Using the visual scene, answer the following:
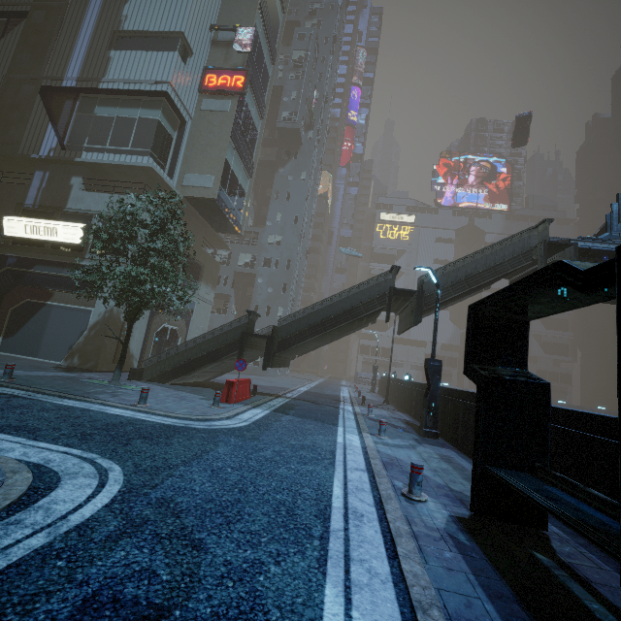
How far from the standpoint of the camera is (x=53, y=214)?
18922 mm

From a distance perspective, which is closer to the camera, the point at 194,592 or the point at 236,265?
the point at 194,592

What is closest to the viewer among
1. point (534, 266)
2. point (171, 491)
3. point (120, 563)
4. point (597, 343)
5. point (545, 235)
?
point (120, 563)

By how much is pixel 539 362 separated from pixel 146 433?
89278 millimetres

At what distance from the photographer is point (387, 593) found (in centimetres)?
312

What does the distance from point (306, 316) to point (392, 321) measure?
67905 mm

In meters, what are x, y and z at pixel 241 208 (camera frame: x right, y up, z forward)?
(-5.96, 8.80, 26.69)

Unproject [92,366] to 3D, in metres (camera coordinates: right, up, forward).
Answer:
(-11.66, -2.99, 16.62)

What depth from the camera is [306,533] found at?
3951 millimetres

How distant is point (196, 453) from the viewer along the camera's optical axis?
247 inches

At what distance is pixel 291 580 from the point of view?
3.06m

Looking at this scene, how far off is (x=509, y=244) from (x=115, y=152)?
23.4 meters

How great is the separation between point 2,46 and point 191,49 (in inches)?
520

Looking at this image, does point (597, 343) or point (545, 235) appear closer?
point (545, 235)

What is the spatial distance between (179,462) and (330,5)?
61.0 meters

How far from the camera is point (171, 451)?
20.2 ft

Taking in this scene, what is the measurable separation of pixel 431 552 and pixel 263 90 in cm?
3394

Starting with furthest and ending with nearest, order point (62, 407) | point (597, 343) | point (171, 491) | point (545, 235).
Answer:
point (597, 343) > point (545, 235) > point (62, 407) > point (171, 491)

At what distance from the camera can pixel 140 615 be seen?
7.93ft

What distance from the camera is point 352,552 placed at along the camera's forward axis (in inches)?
145

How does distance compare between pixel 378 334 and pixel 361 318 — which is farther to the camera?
pixel 378 334

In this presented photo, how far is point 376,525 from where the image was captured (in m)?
4.50

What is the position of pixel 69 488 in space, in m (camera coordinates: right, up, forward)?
(-3.22, -2.38, 4.15)
